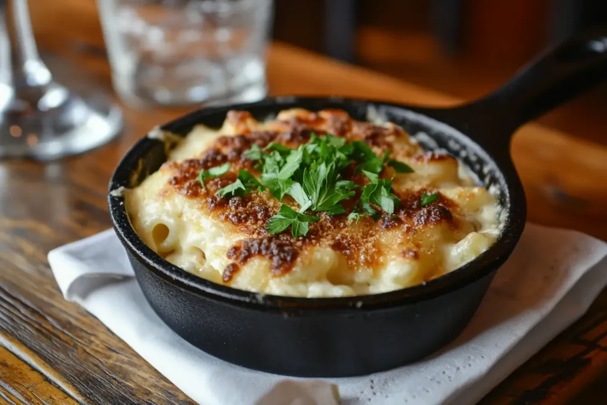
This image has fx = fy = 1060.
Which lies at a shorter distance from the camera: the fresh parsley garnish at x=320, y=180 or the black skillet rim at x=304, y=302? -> That's the black skillet rim.
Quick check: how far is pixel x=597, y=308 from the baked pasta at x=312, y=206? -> It's about 12.7 cm.
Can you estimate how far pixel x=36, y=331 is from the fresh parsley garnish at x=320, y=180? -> Just about 13.0 cm.
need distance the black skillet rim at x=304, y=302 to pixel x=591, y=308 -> Best guess: 14.1 cm.
